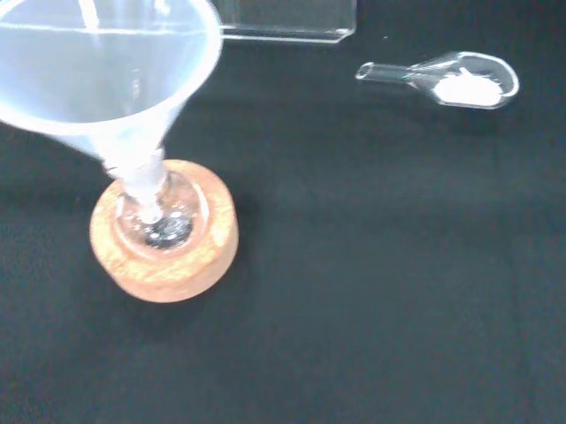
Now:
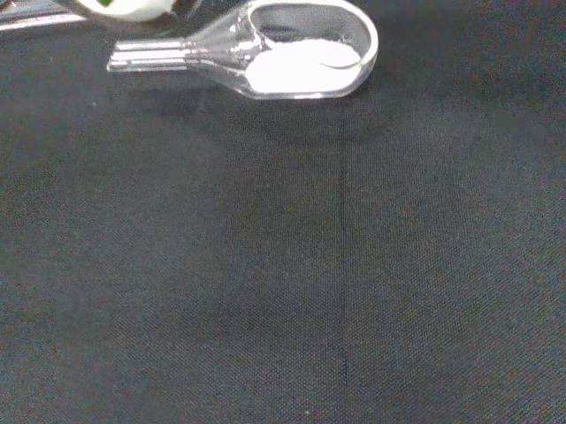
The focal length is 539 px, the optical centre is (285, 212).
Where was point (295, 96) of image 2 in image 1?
[463, 105]
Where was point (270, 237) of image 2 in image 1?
[460, 177]
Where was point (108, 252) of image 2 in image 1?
[370, 177]
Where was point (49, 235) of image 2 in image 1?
[333, 165]
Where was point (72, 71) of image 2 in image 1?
[322, 74]
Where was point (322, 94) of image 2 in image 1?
[478, 106]
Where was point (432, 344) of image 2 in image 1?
[548, 231]
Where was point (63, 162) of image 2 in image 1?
[330, 126]
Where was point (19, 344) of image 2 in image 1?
[330, 218]
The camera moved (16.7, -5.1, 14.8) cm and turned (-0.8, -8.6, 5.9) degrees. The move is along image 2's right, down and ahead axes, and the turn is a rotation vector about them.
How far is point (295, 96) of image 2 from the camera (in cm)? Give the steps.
Match in image 1: (463, 105)
Lens distortion: small
Corrected for the turn = (463, 105) rotated by (0.8, 8.6, -5.9) degrees = (545, 67)
Shift in x = 545 − 295 = 250 px
Pixels from centre = 545 − 285 = 260 px
Depth = (focal length × move right − pixels from centre × move ahead) / shift = (539 × 16.7 − 260 × 14.8) / 250 = (9001.3 − 3848) / 250 = 5153.3 / 250 = 20.6 cm
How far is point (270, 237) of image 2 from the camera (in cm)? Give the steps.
Match in image 1: (460, 177)
Lens distortion: small
Corrected for the turn = (460, 177) rotated by (0.8, 8.6, -5.9) degrees = (550, 144)
Shift in x = 550 − 270 = 280 px
Pixels from centre = 550 − 285 = 265 px
Depth = (focal length × move right − pixels from centre × move ahead) / shift = (539 × 16.7 − 265 × 14.8) / 280 = (9001.3 − 3922) / 280 = 5079.3 / 280 = 18.1 cm
